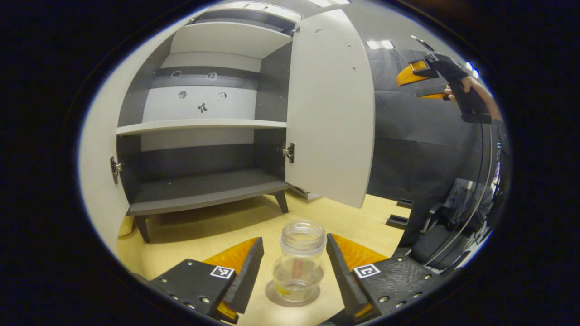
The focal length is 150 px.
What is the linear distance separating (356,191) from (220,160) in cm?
53.4

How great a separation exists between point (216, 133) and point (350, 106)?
20.16 inches

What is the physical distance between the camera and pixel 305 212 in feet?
1.821

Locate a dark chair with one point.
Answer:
(444, 226)

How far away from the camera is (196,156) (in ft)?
1.642

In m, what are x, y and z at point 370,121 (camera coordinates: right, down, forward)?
(0.165, -0.104, 0.253)

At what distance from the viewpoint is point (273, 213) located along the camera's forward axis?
55.0cm

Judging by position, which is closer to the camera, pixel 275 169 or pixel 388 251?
pixel 388 251

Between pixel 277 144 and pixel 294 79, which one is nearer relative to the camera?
pixel 294 79

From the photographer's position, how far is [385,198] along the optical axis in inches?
35.83

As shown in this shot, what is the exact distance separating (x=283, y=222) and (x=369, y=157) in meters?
0.384

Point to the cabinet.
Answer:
(203, 135)

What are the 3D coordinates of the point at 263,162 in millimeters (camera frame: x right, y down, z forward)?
(-112, -16, 607)

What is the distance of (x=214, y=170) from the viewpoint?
56.1 cm

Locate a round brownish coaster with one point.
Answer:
(272, 294)

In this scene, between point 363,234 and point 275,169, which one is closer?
point 363,234

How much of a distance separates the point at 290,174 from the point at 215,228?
34.6 centimetres

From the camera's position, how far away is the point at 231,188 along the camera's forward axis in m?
0.414

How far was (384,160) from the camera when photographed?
87.5 centimetres
